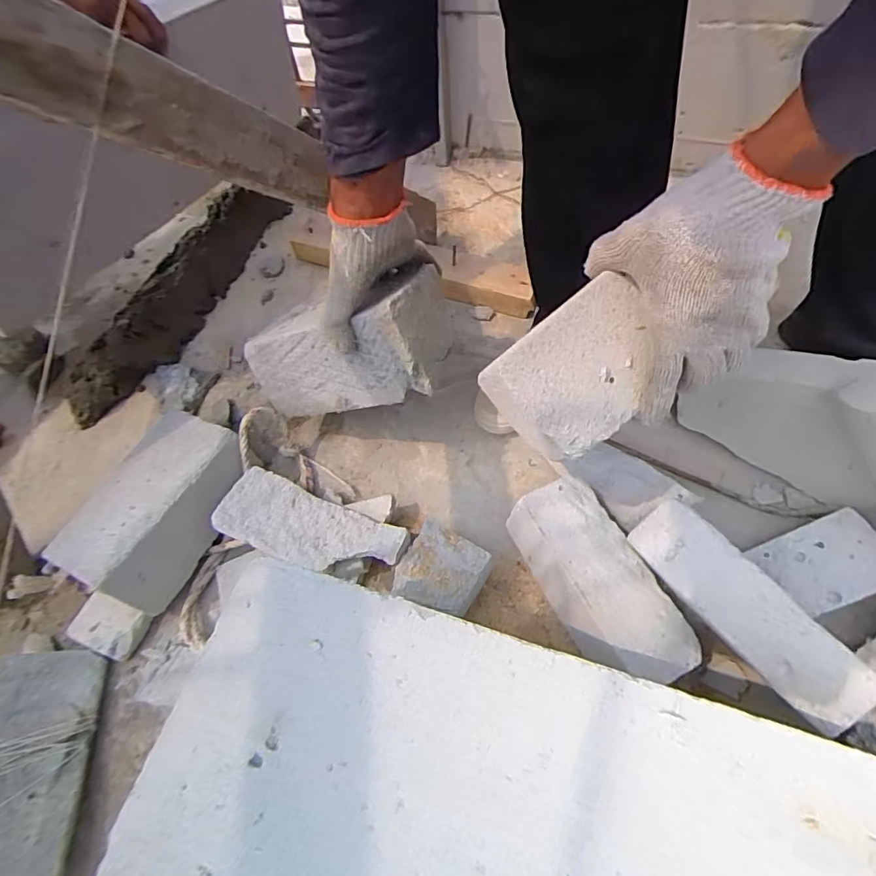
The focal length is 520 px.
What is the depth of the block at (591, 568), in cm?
51.1
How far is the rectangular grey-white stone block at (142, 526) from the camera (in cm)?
59.1
